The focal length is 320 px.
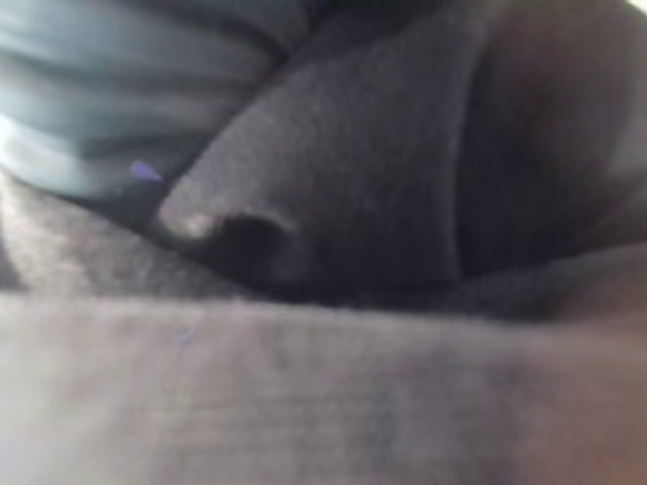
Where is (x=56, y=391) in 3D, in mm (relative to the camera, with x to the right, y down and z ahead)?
(-30, 16, 38)

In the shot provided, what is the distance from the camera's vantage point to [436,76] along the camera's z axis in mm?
58

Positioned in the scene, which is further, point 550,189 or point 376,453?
point 550,189

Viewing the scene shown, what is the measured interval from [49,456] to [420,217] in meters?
0.06

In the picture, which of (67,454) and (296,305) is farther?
(296,305)

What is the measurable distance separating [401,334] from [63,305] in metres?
0.05

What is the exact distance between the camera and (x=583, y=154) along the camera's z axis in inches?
2.52

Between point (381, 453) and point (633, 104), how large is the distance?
0.260 feet

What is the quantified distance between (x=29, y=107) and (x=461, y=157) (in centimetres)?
7.0

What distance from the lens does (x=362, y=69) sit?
5.5cm

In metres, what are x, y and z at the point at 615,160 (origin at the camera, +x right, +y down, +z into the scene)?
(0.061, -0.020, 0.063)

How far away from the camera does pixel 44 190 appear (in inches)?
2.22

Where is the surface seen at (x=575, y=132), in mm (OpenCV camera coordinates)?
(53, -25, 64)

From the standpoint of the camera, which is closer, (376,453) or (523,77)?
(376,453)

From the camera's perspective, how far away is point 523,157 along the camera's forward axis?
0.07m

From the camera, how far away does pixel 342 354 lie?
0.04m

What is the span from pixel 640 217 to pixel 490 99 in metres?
0.04

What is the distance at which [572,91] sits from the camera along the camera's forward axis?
62mm

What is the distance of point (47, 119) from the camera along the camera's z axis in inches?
1.76

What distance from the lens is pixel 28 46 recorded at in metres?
0.04

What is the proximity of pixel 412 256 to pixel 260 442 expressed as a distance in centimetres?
4.2
